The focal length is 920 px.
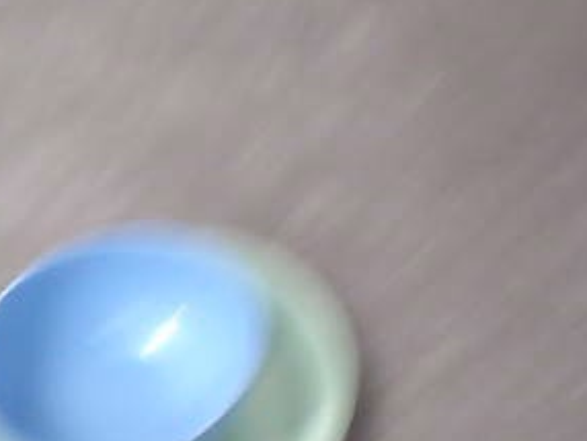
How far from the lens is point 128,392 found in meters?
0.45

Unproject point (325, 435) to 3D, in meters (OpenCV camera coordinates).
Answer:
(0.015, 0.099, 0.421)

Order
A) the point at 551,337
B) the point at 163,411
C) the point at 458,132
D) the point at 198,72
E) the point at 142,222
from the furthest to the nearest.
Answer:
1. the point at 198,72
2. the point at 458,132
3. the point at 142,222
4. the point at 551,337
5. the point at 163,411

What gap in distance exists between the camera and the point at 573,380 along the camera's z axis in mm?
464

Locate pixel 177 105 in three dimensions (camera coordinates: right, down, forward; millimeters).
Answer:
(-80, -79, 643)

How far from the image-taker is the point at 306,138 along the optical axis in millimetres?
613

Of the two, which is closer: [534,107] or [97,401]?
[97,401]

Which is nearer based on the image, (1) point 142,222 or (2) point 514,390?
(2) point 514,390

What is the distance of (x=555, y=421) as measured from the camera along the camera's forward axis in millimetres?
446

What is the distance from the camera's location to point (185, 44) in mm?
697

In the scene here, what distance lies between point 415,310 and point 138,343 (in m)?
0.15

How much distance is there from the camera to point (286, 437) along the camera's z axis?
1.422 ft

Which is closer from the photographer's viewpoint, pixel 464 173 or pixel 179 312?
pixel 179 312

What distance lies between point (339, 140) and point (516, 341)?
0.19 meters

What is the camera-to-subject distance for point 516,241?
538mm

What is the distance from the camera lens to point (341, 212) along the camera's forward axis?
56.2 cm

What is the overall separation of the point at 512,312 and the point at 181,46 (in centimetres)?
33.0

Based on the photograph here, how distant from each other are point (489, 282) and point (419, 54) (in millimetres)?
219

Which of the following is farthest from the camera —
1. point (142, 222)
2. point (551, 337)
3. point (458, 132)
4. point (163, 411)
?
point (458, 132)

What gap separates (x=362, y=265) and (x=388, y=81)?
176 millimetres

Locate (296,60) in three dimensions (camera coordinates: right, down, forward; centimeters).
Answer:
(0.1, -11.3, 67.7)

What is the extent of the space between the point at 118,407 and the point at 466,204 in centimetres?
24.3

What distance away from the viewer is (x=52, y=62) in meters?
0.69
